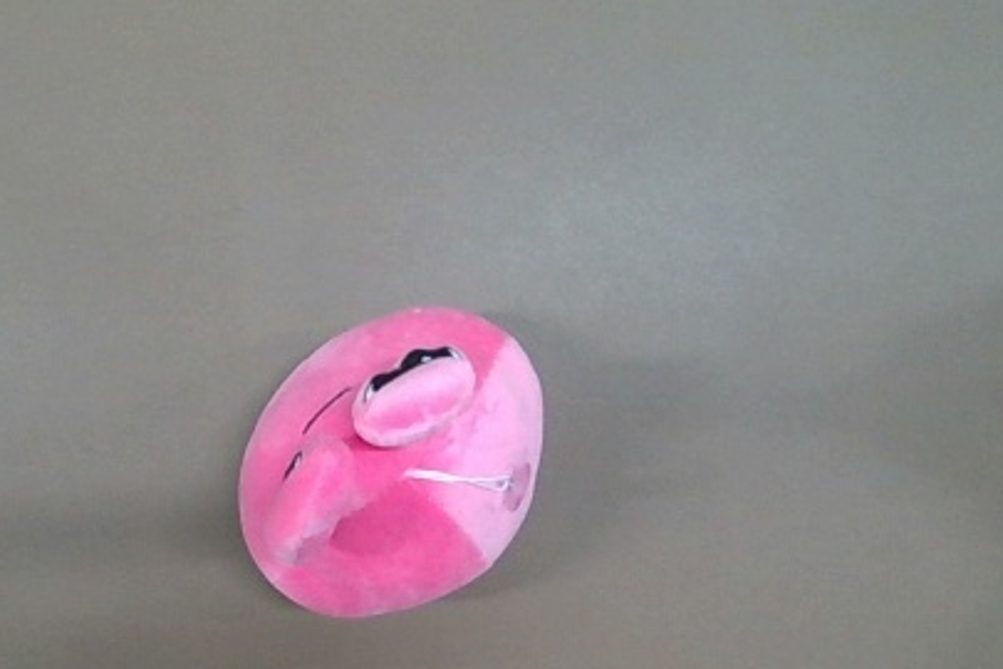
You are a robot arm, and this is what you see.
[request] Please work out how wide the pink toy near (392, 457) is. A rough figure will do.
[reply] 168 millimetres
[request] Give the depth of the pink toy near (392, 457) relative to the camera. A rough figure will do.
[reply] 449 millimetres
